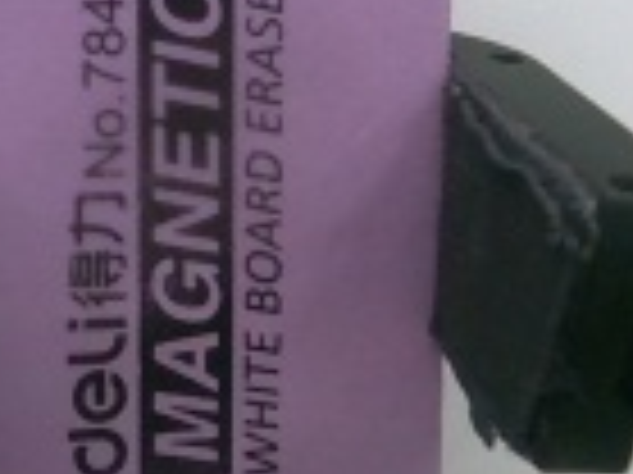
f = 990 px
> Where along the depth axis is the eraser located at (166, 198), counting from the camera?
96 mm
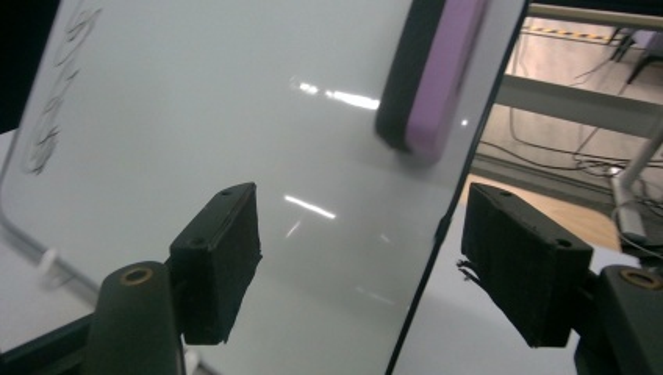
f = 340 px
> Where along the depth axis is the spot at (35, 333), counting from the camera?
266 mm
